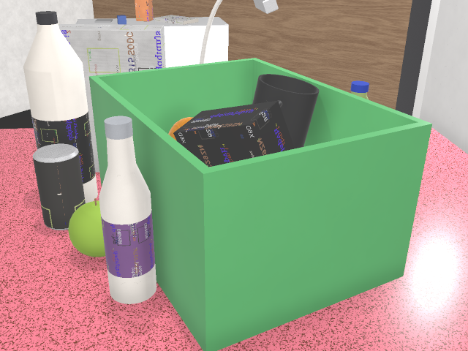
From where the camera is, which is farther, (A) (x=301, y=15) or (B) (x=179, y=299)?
(A) (x=301, y=15)

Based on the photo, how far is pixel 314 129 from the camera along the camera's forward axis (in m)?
0.776

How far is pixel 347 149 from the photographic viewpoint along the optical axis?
0.537 metres

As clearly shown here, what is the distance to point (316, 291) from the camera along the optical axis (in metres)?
0.604

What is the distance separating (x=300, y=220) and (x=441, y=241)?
335 millimetres

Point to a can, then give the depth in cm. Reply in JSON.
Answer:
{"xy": [58, 183], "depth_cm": 74.3}

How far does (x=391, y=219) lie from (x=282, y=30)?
316.8 centimetres

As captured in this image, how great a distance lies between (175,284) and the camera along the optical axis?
0.596m

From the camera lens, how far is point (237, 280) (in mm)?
530

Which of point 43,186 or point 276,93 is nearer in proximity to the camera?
point 276,93

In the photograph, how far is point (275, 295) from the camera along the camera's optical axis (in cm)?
56.9

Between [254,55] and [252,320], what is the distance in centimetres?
340.3

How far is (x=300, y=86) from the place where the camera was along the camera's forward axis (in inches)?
30.27

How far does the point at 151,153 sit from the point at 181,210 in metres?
0.091

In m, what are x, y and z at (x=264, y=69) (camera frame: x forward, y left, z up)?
(0.865, -0.052, 0.184)

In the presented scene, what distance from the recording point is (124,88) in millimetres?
795

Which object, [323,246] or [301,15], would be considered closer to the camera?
[323,246]

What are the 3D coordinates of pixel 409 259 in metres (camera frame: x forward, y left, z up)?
(0.720, -0.252, -0.121)
